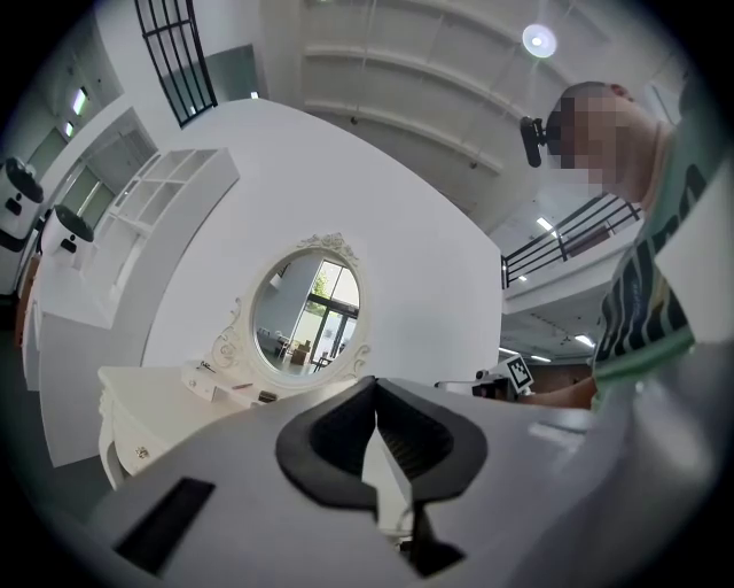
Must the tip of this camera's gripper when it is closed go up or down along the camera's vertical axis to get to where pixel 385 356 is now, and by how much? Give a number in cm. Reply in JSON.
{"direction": "down", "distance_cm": 22.2}

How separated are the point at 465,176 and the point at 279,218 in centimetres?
507.0

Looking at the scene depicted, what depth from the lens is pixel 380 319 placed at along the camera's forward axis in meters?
0.763

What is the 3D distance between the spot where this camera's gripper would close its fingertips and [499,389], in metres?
0.312

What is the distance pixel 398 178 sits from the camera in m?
1.086

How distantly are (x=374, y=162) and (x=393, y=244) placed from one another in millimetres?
746

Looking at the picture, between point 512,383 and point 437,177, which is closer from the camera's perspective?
point 512,383

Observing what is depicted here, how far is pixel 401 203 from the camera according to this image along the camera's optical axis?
1.003 m

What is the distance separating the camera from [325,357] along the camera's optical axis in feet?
2.241

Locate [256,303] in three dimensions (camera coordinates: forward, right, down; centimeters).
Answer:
(68.8, -50.0, 4.8)

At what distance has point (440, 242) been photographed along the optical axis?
95.8 centimetres

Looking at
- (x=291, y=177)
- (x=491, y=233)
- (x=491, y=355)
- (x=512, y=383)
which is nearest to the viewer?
(x=512, y=383)

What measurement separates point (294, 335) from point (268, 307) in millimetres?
175

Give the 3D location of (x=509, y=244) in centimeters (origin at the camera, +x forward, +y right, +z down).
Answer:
(442.4, 438.0, -152.7)

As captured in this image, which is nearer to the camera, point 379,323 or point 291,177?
point 379,323

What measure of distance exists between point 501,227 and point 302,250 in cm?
558.2

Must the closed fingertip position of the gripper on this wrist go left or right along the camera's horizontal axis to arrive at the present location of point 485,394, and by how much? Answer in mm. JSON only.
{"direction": "right", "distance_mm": 213}

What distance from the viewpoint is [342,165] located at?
3.422 ft

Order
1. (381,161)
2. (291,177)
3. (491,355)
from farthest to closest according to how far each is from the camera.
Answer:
1. (381,161)
2. (291,177)
3. (491,355)

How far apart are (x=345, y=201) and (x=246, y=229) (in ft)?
1.907

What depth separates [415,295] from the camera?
827 mm

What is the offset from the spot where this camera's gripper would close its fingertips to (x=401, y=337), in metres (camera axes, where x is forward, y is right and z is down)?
(0.646, 0.139, 0.145)

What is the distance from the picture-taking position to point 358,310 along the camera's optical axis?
759 mm

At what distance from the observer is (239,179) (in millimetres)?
895

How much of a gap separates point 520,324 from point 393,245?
3933mm

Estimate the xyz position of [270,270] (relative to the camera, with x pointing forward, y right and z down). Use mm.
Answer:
(723, -451, -103)

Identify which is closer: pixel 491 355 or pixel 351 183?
pixel 491 355
